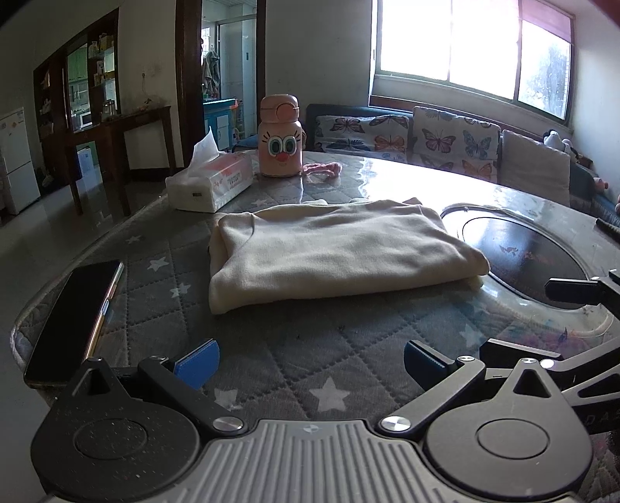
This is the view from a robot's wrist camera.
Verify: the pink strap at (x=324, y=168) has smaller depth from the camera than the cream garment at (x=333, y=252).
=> no
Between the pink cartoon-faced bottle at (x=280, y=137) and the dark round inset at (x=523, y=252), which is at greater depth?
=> the pink cartoon-faced bottle
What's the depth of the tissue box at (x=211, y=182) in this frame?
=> 35.8 cm
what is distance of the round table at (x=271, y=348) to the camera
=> 20.5 cm
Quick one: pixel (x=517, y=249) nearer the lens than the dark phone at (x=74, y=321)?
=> no
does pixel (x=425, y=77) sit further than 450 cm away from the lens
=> no
